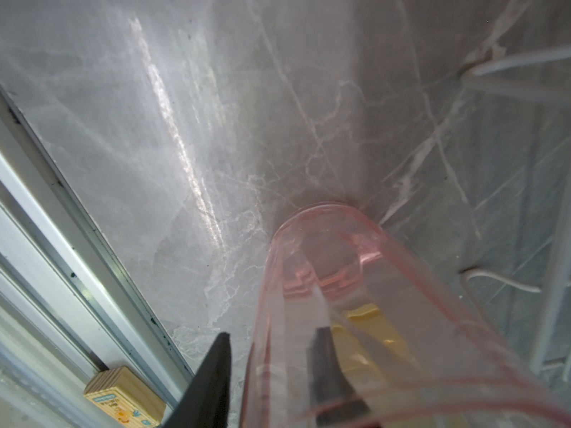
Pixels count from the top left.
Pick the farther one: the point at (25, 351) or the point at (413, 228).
The point at (25, 351).

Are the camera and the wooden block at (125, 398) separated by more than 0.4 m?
No.

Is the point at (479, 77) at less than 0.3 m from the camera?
Yes.

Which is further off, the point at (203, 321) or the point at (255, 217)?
The point at (203, 321).

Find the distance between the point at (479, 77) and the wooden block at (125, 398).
Around 0.282 m.

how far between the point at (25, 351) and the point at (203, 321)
Around 0.129 m.

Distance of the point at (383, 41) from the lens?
Around 0.094 m.

